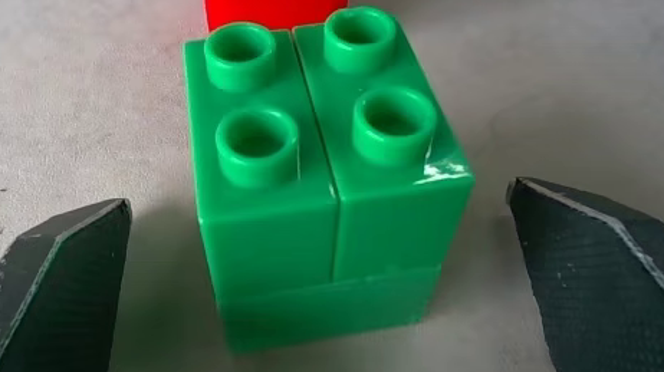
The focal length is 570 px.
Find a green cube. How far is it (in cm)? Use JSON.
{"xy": [398, 163], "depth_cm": 6.9}
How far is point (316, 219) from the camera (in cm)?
7.0
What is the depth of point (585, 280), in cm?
7.6
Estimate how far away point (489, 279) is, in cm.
9.7
